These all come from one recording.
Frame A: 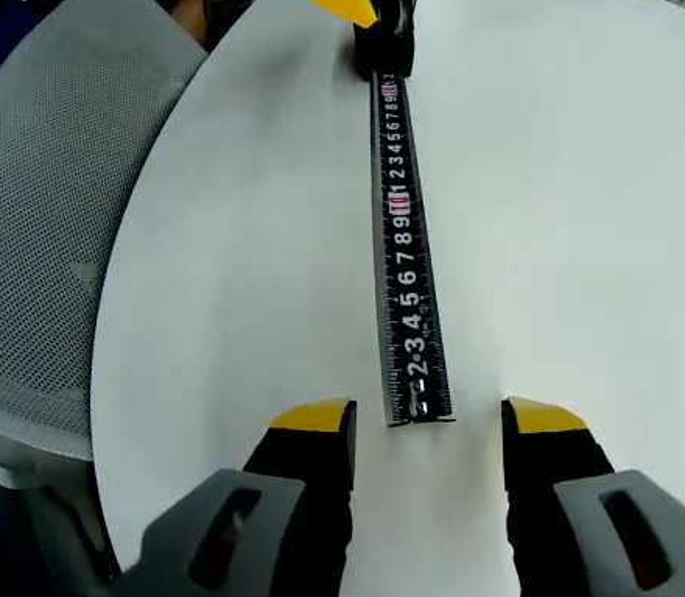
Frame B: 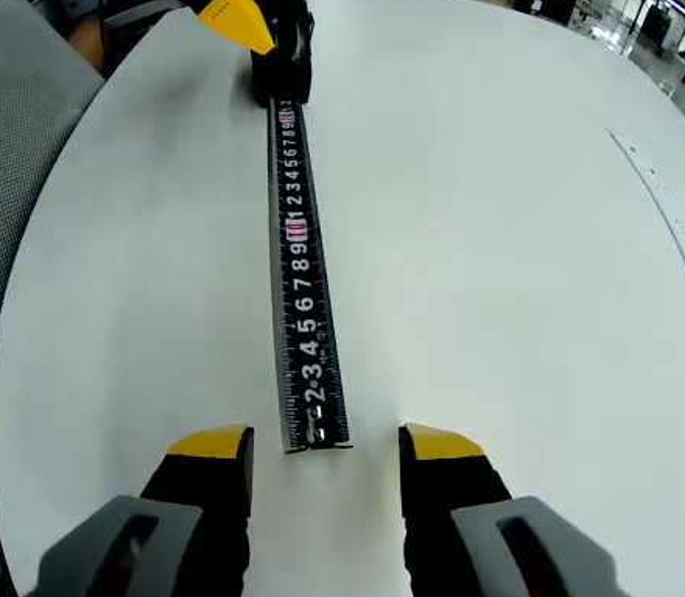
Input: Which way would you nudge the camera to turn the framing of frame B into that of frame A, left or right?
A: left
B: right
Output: A
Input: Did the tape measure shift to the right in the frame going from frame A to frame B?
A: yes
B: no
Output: B
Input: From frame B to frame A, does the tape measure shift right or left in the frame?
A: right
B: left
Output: A
